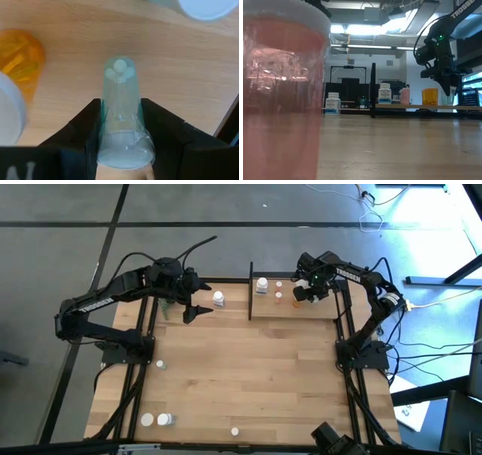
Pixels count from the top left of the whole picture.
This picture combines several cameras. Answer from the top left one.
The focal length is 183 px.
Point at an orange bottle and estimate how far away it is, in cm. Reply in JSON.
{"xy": [16, 61], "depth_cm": 11.0}
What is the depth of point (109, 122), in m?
0.087
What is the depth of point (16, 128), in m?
0.073
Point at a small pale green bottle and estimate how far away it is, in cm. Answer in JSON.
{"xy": [121, 118], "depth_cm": 8.8}
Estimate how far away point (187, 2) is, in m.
0.061
